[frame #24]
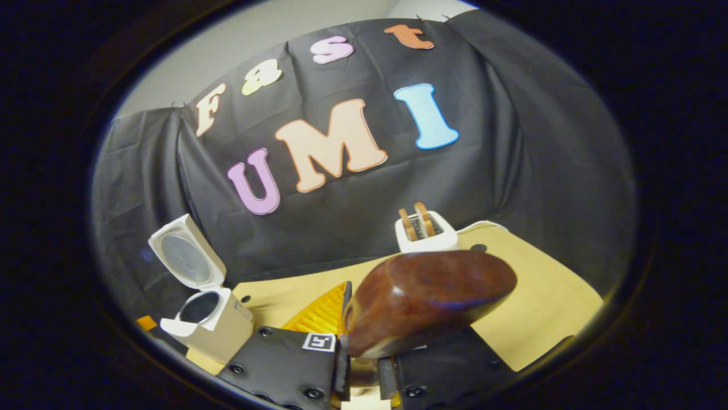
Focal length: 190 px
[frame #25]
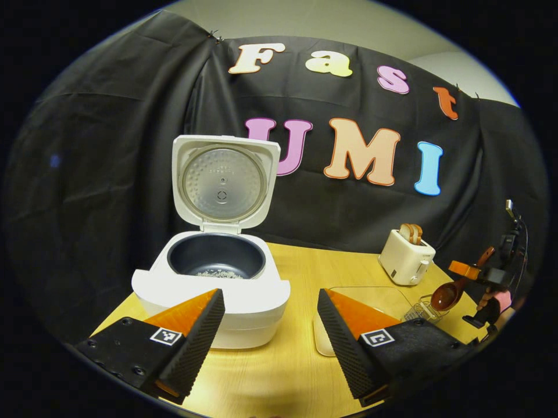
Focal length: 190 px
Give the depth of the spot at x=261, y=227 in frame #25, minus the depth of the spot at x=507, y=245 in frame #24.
40.7 cm.
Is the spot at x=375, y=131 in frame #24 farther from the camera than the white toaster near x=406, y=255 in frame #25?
Yes.
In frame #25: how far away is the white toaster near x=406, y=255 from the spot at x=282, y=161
65.6 cm.
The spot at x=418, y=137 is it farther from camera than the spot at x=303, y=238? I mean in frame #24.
No.
